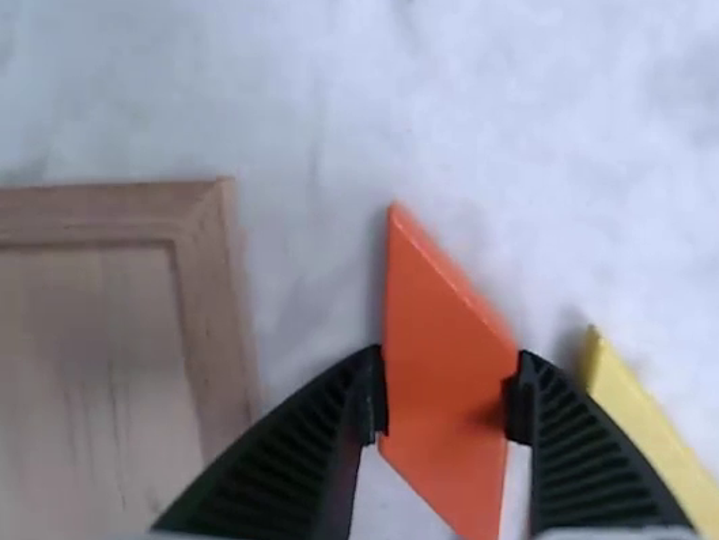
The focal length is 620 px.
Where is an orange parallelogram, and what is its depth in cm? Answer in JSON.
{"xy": [450, 351], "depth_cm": 12.0}
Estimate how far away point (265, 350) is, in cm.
12.9
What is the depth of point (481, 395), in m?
0.123
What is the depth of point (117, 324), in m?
0.127
